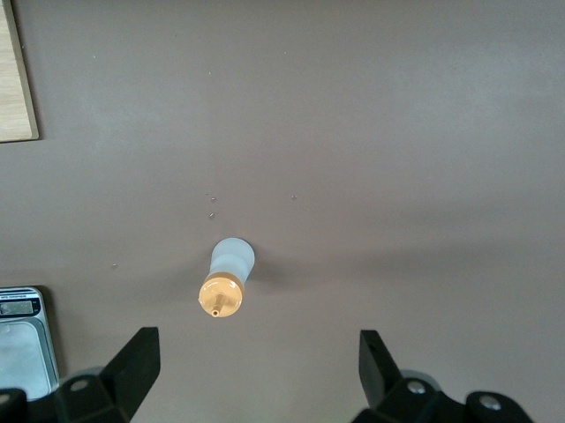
Under 60 cm from my fingertips to the small translucent whitish squeeze bottle?
a: No
b: Yes
-> b
